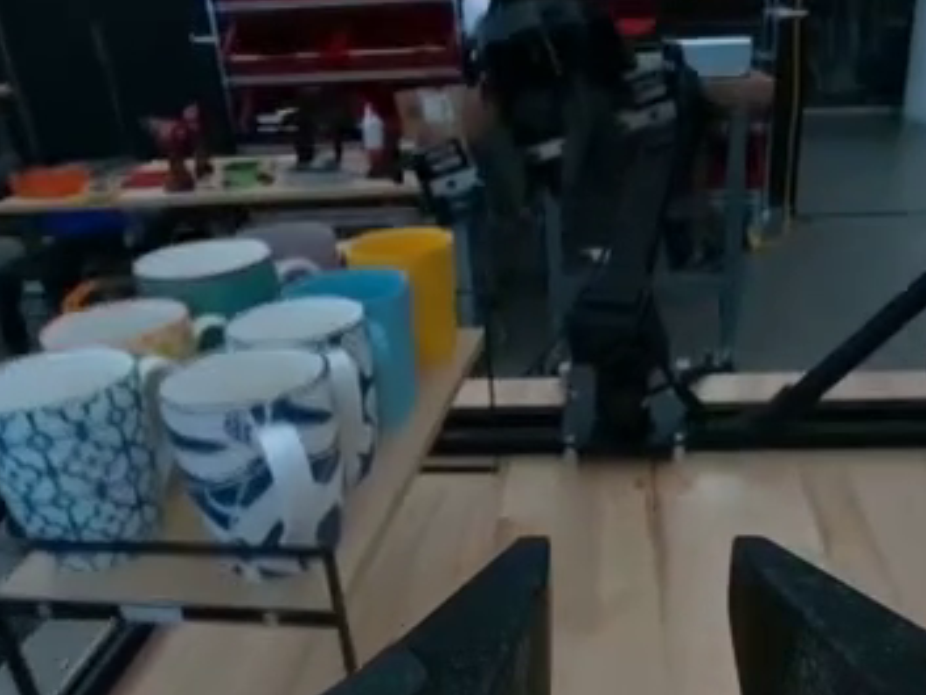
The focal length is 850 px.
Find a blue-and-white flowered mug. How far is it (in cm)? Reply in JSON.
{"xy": [56, 405], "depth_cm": 41.4}
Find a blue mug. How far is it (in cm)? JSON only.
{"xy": [394, 321], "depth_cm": 59.1}
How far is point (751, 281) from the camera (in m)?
3.792
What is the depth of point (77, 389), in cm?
42.9
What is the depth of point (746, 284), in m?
3.758
